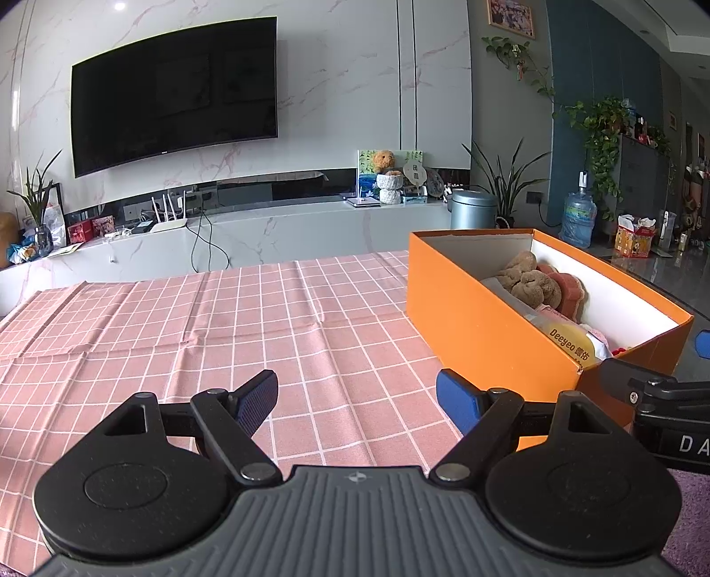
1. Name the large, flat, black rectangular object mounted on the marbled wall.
It is a television.
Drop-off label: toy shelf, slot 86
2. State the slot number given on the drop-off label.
Slot 86
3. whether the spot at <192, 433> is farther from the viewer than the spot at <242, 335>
No
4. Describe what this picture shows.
A black gripper with blue-padded fingers is open above a pink surface with white grid lines, beside an orange box holding plush toys, with a wall-mounted television, a long shelf and plants behind.
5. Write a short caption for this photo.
A robot gripper faces a pink checked cloth and an orange box of soft toys in a living room.
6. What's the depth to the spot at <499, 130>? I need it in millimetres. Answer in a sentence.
From the look of it, the spot at <499, 130> is 1790 millimeters from the camera.
